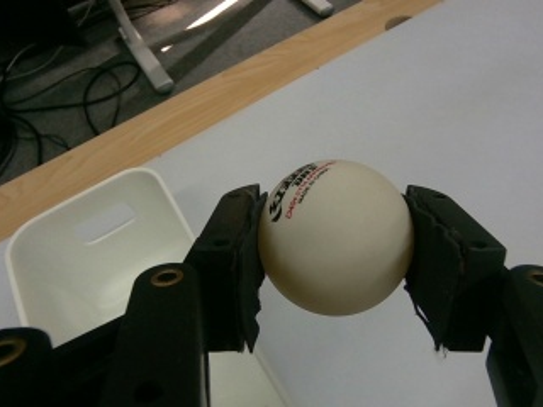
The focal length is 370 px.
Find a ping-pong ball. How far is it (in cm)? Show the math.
Position in the image: (341, 270)
Edge pixels: (258, 237), (413, 237)
Apparent span = 413 - 258 = 155 px
True span ≈ 3.8 cm
Depth = focal length × true span / apparent span = 370 × 3.8 / 155 = 9.1 cm
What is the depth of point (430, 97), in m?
0.38
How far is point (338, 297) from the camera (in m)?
0.09
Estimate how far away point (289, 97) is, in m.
0.40
